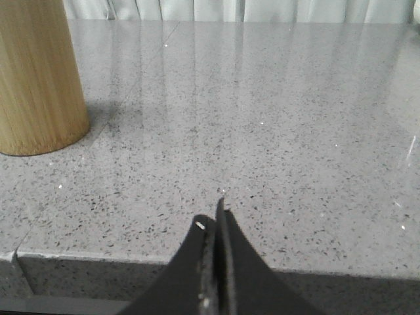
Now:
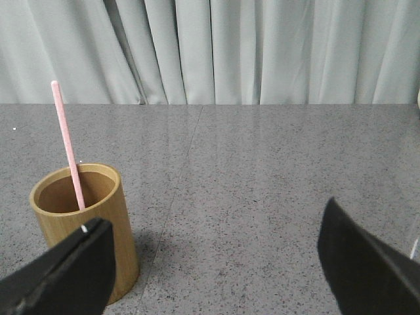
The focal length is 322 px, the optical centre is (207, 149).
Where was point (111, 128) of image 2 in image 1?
[73, 32]
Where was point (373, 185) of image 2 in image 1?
[370, 72]
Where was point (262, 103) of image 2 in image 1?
[246, 20]
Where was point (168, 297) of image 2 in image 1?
[124, 147]
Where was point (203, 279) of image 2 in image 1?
[170, 134]
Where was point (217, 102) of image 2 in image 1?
[196, 18]
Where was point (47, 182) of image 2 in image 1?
out of view
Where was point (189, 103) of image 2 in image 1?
[165, 18]
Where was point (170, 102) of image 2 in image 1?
[143, 17]
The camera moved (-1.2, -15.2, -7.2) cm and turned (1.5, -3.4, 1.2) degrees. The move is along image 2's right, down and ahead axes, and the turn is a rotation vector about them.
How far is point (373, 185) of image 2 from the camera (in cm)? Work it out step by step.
In image 1: (370, 72)
Lens distortion: small
Without the rotation = (370, 72) rotated by (-1.5, 3.4, -1.2) degrees = (392, 75)
Parallax in y = 75 - 185 = -110 px
Pixels from centre = 75 - 149 = -74 px
Depth = (focal length * move down - pixels from centre * move ahead) / parallax = (322 * (-15.2) - (-74) * (-7.2)) / (-110) = (-4894.4 - 532.8) / (-110) = -5427.2 / (-110) = 49.3 cm
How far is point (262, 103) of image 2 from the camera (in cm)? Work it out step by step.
In image 1: (246, 20)
Lens distortion: small
Without the rotation = (246, 20) rotated by (-1.5, 3.4, -1.2) degrees = (262, 28)
Parallax in y = 28 - 103 = -75 px
Pixels from centre = 28 - 149 = -121 px
Depth = (focal length * move down - pixels from centre * move ahead) / parallax = (322 * (-15.2) - (-121) * (-7.2)) / (-75) = (-4894.4 - 871.2) / (-75) = -5765.6 / (-75) = 76.9 cm
